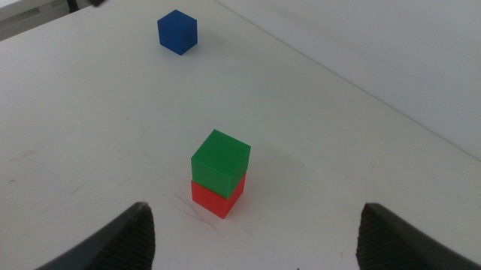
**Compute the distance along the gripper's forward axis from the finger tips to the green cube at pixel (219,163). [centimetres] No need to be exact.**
The green cube at pixel (219,163): 24 centimetres.

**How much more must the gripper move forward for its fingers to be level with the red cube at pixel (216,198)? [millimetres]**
It's 259 millimetres.

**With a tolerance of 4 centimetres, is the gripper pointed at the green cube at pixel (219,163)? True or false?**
false

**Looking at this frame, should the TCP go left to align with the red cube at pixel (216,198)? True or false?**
true

